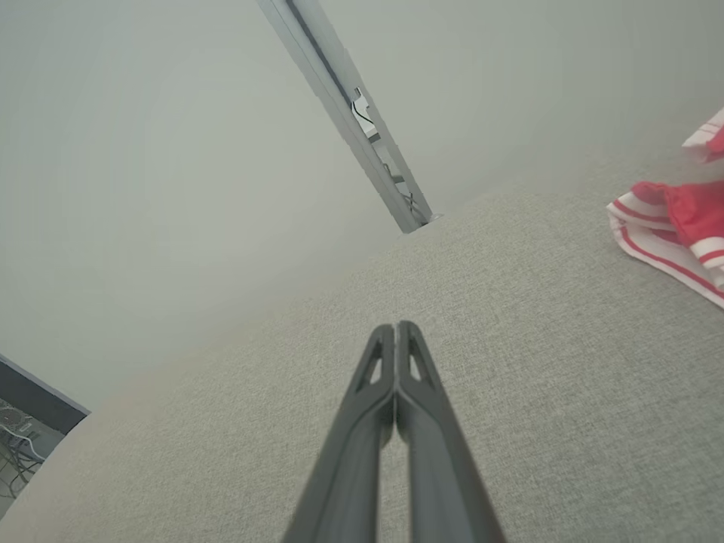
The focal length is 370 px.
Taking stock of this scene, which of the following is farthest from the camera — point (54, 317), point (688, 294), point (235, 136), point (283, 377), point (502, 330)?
point (54, 317)

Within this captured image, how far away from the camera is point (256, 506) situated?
0.762 feet

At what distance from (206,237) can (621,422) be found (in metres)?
0.757

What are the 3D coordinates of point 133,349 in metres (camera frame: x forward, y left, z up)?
(0.907, 0.541, -0.187)

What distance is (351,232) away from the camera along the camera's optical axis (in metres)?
0.738

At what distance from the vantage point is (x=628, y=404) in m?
0.146

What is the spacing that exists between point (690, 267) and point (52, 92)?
88.7 centimetres

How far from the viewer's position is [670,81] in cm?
57.4

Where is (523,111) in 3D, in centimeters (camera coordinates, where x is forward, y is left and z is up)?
(62.3, -27.3, 26.9)

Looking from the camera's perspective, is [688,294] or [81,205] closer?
[688,294]

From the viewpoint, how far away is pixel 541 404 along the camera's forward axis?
0.554 ft

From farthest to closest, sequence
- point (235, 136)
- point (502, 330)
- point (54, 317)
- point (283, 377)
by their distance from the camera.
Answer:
1. point (54, 317)
2. point (235, 136)
3. point (283, 377)
4. point (502, 330)

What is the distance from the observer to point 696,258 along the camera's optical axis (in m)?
0.180

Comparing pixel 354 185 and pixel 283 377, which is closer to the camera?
pixel 283 377

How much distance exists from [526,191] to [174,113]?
1.962 ft

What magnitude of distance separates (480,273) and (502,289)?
0.112 feet

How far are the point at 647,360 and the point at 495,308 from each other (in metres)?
0.093

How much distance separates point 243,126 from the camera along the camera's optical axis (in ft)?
2.191

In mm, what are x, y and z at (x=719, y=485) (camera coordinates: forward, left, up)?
(110, -125, -75)

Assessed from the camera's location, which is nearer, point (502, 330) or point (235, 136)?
point (502, 330)

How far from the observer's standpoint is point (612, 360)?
165 mm

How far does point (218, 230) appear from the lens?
2.479 feet
